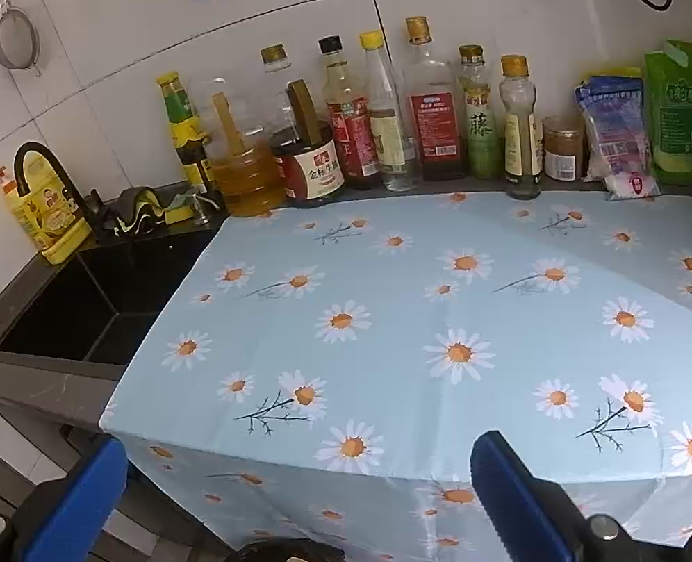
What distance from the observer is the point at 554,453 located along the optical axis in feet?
0.94

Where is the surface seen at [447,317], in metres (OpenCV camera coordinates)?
(0.104, 0.035, 0.425)

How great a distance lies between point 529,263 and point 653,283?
0.15m

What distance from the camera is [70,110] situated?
73.2 centimetres

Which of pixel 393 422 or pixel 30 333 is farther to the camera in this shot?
pixel 30 333

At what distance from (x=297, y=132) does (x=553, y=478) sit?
21.76 inches

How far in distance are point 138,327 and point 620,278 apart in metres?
0.88

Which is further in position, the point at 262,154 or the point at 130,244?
the point at 130,244

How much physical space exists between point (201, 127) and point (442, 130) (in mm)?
396

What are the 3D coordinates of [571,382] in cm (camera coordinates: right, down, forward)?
(20.1, 8.3, 33.1)

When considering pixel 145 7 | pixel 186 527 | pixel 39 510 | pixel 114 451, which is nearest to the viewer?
pixel 39 510

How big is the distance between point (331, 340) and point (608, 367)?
277 mm

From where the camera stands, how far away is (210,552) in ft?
3.40

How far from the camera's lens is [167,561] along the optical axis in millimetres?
1014

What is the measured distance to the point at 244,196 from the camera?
2.229 ft

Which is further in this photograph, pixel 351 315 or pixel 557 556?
pixel 351 315

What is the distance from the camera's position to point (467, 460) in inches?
11.84

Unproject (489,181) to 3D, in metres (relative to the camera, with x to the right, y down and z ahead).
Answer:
(0.221, -0.154, 0.618)

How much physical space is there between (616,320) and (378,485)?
0.28 m

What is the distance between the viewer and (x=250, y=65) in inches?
24.88

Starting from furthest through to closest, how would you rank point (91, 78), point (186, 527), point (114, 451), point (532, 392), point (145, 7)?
1. point (186, 527)
2. point (91, 78)
3. point (145, 7)
4. point (532, 392)
5. point (114, 451)

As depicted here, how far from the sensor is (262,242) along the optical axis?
0.62m

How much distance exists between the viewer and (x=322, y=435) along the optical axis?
347mm
